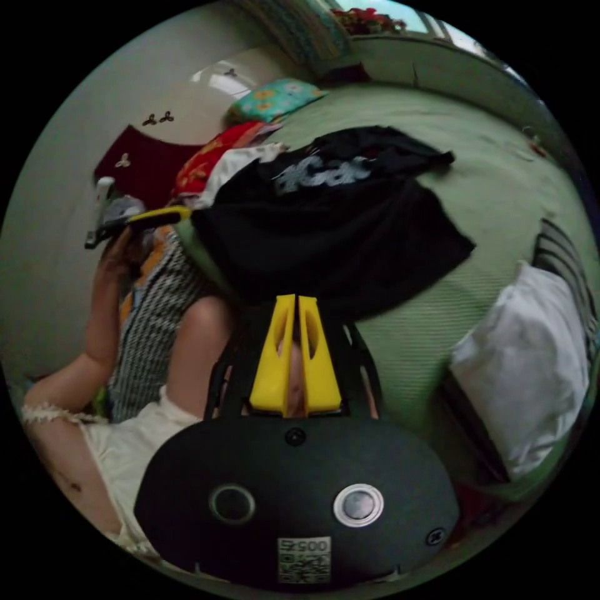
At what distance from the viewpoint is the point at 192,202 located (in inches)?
26.18

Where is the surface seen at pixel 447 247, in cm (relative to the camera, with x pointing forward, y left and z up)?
(23.4, -25.1, 9.9)

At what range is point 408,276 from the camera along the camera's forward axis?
0.852 ft

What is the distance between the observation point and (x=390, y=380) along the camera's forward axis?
0.772ft

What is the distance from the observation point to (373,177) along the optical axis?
0.310 meters

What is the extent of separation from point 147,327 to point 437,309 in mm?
1178

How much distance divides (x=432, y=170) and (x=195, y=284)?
3.568ft

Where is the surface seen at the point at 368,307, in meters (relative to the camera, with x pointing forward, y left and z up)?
(0.276, -0.108, -0.004)

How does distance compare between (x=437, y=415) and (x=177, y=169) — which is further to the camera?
(x=177, y=169)

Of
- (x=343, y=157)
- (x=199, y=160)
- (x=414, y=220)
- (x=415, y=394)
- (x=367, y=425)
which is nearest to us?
(x=367, y=425)

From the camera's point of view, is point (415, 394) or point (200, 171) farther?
point (200, 171)

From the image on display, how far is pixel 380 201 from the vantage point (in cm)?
29.6

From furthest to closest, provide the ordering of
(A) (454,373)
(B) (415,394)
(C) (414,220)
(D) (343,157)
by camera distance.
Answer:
(D) (343,157) → (C) (414,220) → (B) (415,394) → (A) (454,373)

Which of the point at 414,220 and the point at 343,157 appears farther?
the point at 343,157

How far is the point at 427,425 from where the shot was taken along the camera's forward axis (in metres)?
0.190

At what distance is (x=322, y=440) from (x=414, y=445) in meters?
0.031

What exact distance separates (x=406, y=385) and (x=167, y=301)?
1053 mm

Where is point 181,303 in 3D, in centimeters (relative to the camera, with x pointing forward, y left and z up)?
(84.4, 67.1, 1.0)

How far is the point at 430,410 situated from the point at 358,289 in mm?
234

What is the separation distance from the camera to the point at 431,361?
8.44 inches

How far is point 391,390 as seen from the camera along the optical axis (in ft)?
0.756

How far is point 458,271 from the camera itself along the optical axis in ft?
0.729

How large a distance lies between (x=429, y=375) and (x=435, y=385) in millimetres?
19
